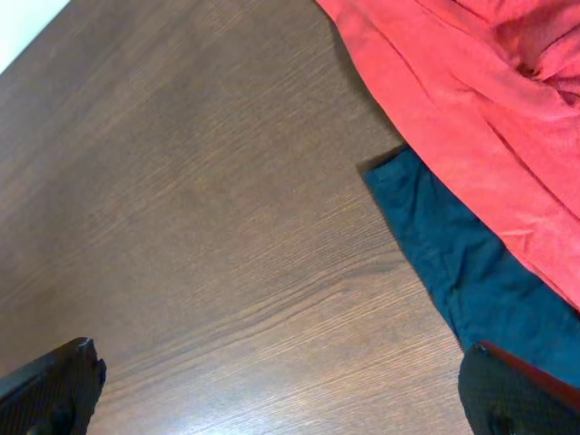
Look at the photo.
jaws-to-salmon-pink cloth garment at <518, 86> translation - right: 165mm, then up: 41mm, then forward: 214mm
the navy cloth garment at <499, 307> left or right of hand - right
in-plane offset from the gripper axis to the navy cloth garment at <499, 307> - right: 174mm, then down: 124mm
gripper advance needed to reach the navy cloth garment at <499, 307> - 183mm
